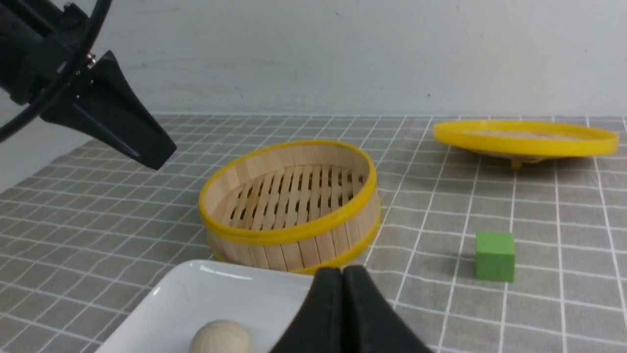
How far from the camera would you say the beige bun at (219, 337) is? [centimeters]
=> 37.1 centimeters
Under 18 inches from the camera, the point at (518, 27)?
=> No
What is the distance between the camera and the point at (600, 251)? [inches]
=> 18.0 inches
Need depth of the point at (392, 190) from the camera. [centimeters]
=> 61.3 centimeters
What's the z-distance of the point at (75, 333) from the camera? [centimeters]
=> 45.5 centimeters
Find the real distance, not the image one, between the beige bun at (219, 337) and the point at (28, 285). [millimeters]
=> 315 millimeters
